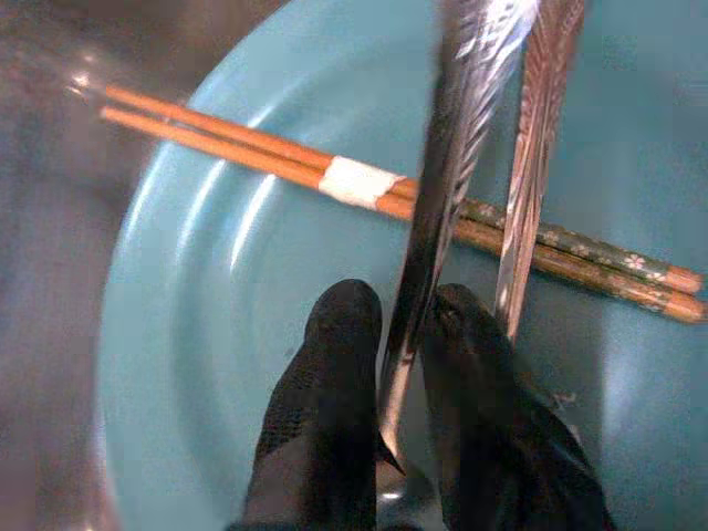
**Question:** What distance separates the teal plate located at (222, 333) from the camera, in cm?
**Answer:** The estimated depth of the teal plate located at (222, 333) from the camera is 16.0 cm.

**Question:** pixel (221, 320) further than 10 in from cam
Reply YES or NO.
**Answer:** NO

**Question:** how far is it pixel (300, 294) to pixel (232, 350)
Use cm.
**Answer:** The actual distance between pixel (300, 294) and pixel (232, 350) is close to 3.2 cm.

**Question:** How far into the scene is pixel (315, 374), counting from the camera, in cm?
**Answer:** Pixel (315, 374) appears at a camera distance of 6.8 cm.

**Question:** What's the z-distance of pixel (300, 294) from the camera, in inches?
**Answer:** Pixel (300, 294) has a depth from the camera of 5.9 in.

